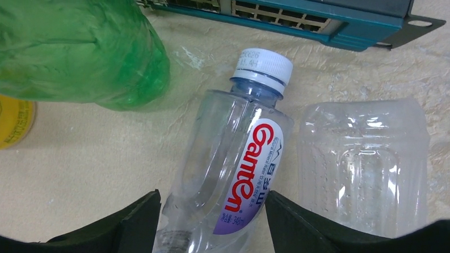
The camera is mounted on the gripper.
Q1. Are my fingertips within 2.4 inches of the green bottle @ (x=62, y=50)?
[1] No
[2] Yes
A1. [1]

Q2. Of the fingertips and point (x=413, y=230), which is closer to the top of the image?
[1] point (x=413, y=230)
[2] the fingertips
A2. [2]

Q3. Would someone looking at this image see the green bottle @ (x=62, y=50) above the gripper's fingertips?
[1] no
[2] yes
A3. [2]

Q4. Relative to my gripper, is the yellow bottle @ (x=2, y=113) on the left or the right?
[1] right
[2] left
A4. [2]

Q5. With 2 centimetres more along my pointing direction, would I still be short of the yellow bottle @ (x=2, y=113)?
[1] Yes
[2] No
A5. [1]

